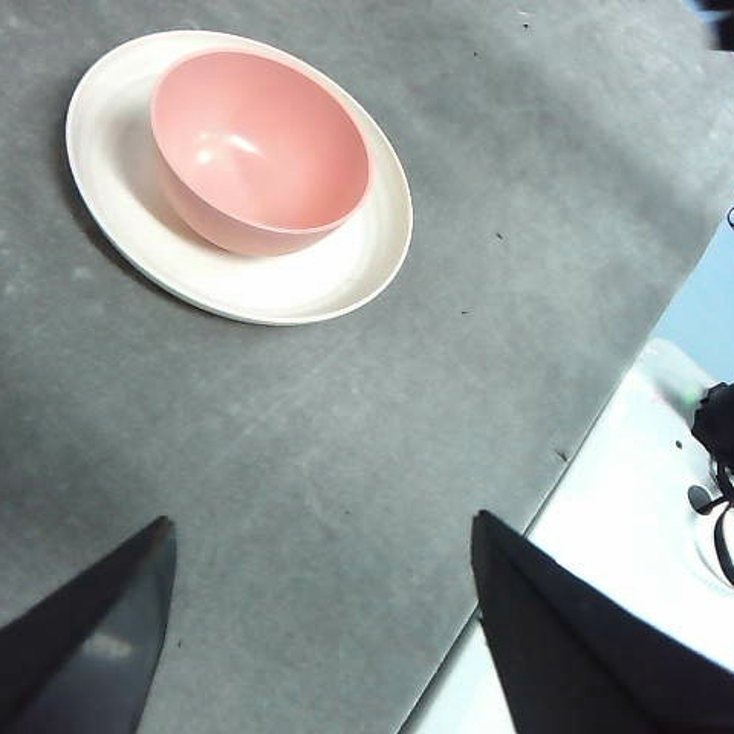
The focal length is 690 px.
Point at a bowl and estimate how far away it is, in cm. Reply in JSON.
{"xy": [262, 146], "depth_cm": 41.8}
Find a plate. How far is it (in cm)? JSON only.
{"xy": [331, 276], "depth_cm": 40.2}
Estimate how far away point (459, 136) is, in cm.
52.0
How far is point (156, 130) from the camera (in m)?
0.336
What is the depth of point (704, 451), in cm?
48.1
